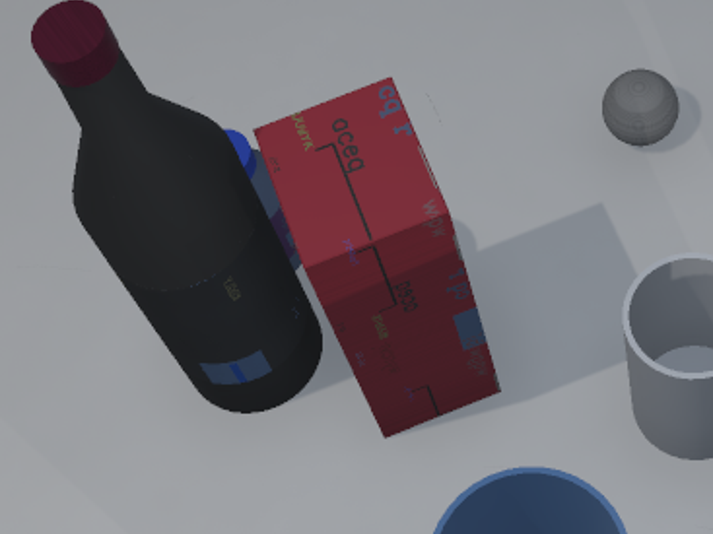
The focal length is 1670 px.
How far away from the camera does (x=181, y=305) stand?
0.789 m

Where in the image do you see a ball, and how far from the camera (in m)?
(640,107), 0.900 m

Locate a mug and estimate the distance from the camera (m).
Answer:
[702, 334], 0.856 m

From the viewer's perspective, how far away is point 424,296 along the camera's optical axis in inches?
30.15

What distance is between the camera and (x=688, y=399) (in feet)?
2.544

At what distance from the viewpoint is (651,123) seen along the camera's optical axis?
0.903 m

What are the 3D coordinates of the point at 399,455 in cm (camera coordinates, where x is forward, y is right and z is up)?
(87.8, 2.2, -9.8)

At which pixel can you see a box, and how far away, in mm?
[381,255], 723 mm

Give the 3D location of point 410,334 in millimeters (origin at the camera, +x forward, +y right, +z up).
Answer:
(794, 26, -32)

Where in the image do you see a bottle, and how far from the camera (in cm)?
(179, 222), 73.5 cm

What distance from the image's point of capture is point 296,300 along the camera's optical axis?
858 mm

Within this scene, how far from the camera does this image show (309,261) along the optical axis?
2.334 ft

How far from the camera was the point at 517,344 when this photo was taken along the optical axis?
89.4 cm

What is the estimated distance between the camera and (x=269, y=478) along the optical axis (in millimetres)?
886
